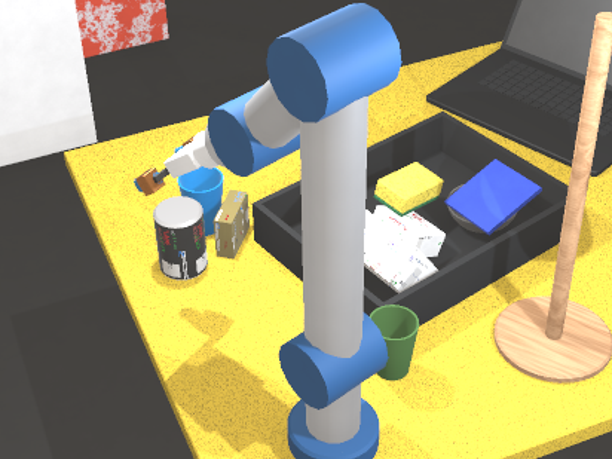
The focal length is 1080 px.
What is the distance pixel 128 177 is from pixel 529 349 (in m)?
0.739

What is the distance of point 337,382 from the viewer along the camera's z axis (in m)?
1.256

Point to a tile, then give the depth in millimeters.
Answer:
(492, 196), 1667 millimeters

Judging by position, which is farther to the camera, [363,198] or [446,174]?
[446,174]

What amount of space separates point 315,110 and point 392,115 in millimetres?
973

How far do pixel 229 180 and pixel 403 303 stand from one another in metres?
0.460

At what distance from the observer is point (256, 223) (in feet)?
5.500

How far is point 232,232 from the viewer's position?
1.640 meters

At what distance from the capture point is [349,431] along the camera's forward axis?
1347 mm

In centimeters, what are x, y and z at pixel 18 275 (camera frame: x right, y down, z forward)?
(-71.0, 11.5, 264.2)

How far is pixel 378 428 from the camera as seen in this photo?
1373 millimetres

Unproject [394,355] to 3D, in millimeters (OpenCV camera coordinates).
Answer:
(115, 165, 1439)

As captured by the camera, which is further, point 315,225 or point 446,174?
point 446,174

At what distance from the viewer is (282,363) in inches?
51.36

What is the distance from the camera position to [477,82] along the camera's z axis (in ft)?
6.669

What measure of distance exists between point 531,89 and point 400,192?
1.618 feet

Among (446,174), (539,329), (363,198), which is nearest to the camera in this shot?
(363,198)

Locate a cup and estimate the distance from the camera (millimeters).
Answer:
[204,192], 1648 millimeters

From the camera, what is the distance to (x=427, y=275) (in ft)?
5.121
